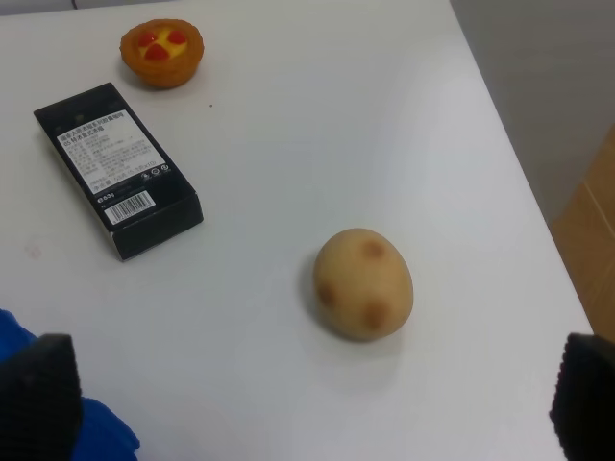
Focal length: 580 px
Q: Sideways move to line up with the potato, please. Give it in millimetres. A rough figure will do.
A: Right: 37 millimeters.
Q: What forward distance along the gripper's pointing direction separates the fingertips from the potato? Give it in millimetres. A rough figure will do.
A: About 227 millimeters.
